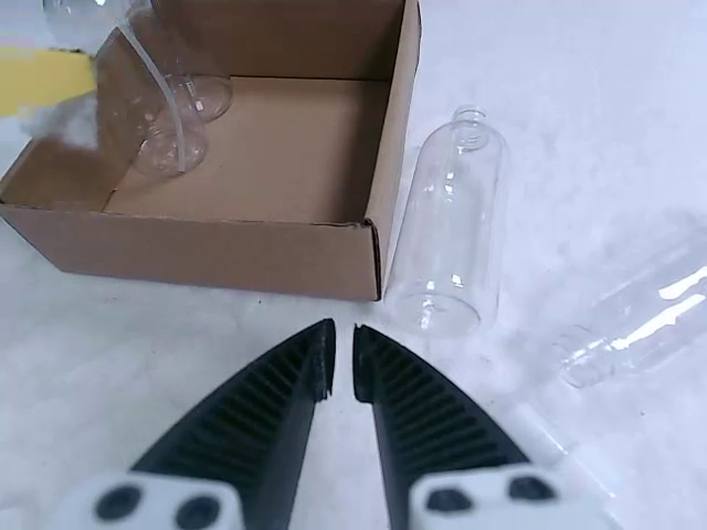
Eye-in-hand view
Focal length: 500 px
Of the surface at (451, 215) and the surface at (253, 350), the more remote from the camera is the surface at (451, 215).
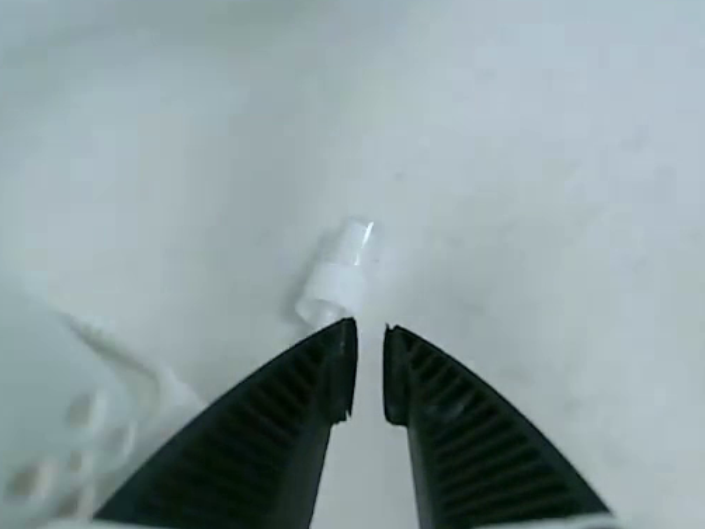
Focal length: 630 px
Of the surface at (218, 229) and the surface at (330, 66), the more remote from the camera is the surface at (330, 66).
